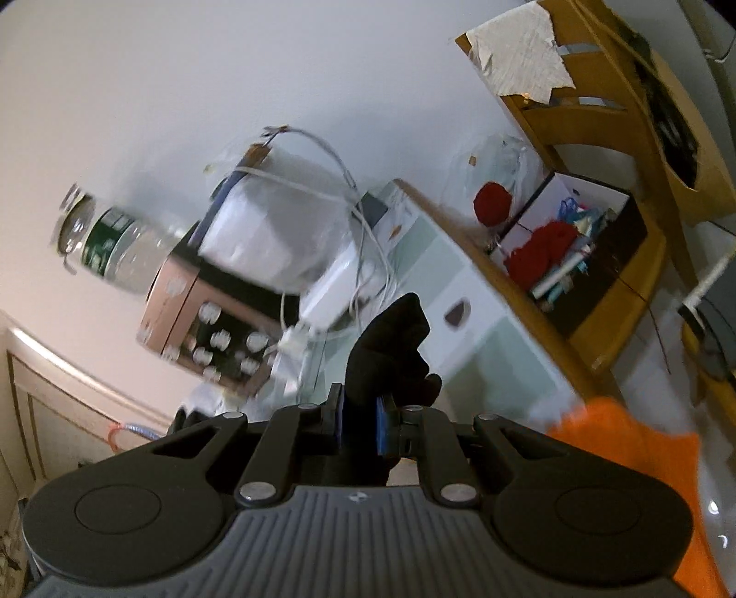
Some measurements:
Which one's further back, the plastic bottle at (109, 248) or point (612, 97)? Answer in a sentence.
Of the two, the plastic bottle at (109, 248) and point (612, 97), the farther is the plastic bottle at (109, 248).

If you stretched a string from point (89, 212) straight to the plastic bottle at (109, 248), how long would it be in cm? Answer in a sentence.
The distance separating point (89, 212) and the plastic bottle at (109, 248) is roughly 12.9 centimetres.

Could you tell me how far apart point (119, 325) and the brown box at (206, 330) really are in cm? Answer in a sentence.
distance from point (119, 325) to the brown box at (206, 330) is roughly 49.2 centimetres

